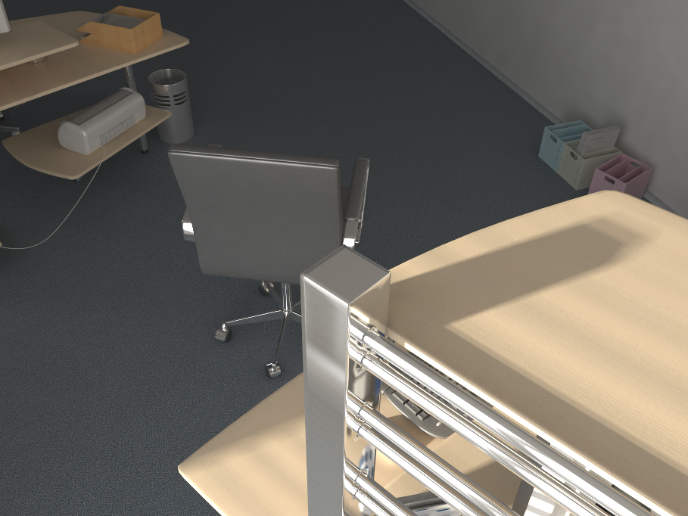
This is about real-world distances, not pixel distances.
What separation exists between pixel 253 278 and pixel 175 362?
23.6 inches

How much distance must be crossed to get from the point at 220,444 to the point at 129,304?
1.52m

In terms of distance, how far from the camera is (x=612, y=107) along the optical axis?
370cm

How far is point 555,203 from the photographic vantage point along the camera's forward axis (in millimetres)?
3528

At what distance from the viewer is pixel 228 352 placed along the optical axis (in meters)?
2.71

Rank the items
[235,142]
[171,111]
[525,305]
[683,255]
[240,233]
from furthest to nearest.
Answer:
[235,142] > [171,111] > [240,233] > [683,255] > [525,305]

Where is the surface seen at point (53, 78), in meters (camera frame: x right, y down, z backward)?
(-1.25, -0.78, -2.91)

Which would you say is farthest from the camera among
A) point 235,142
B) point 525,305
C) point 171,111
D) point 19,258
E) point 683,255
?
point 235,142

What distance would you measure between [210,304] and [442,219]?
1.25 m

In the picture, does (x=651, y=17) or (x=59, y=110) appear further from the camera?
(x=59, y=110)

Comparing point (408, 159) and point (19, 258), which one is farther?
point (408, 159)

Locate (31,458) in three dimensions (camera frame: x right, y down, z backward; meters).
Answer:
(-1.07, 0.69, -2.34)

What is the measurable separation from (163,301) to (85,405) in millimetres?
577

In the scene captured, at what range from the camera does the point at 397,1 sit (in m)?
5.75

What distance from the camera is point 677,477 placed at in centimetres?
66

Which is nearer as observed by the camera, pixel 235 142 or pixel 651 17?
pixel 651 17

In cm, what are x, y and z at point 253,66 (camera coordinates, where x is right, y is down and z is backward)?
(-63, -134, -471)

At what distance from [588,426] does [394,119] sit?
11.9ft

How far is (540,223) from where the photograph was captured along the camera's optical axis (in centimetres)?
97

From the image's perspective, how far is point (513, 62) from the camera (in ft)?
14.7

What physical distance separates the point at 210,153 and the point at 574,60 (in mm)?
2793

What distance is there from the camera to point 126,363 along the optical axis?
2.66 m

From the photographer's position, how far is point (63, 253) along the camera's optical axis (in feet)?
10.4
